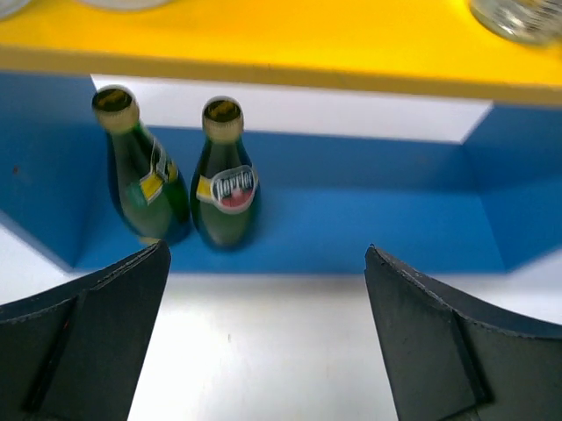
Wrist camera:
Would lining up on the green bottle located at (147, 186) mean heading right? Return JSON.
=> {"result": false}
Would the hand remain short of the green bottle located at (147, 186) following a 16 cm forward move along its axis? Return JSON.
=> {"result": false}
